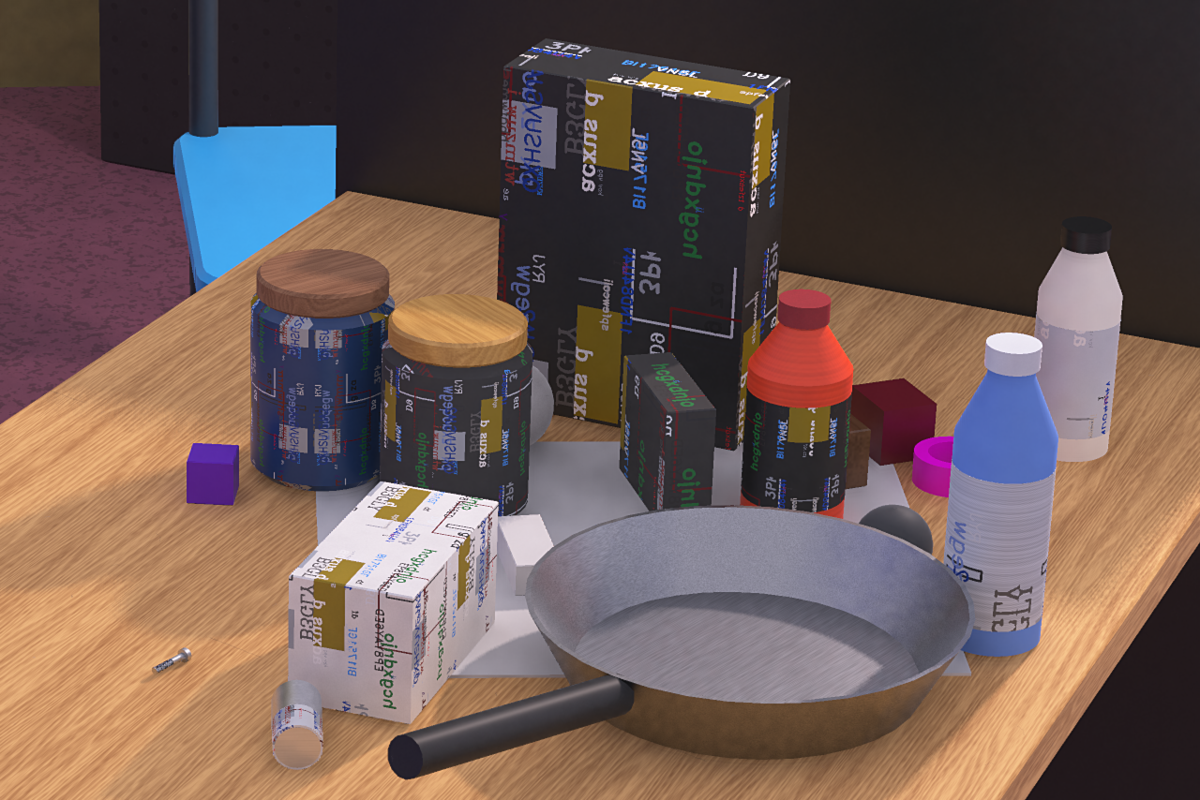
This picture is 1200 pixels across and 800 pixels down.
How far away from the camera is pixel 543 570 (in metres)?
2.07

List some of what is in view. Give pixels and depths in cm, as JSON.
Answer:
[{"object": "box", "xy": [394, 600], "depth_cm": 197.0}, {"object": "jar", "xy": [318, 368], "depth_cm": 222.2}]

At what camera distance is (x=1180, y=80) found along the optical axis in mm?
2470

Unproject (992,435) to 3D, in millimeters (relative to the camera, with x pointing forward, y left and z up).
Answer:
(2048, -209, -19)

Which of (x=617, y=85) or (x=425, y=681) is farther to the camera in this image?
(x=617, y=85)

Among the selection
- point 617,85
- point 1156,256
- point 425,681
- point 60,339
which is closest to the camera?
point 425,681

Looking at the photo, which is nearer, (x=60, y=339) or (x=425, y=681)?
(x=425, y=681)

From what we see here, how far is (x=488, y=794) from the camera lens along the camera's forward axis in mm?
1933

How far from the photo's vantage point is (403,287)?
257.2 cm

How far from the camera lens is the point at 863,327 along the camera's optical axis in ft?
8.32

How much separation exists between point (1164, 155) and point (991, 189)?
123 millimetres

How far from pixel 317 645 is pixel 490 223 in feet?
2.44

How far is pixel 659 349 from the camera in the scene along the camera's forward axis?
2331 millimetres

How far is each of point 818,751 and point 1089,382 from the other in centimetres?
43.8

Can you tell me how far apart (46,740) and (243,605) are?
185 mm

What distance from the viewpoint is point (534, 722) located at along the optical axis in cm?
189.0

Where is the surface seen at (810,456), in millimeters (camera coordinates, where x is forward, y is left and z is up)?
(2207, -121, -33)

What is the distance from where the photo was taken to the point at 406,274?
2593mm
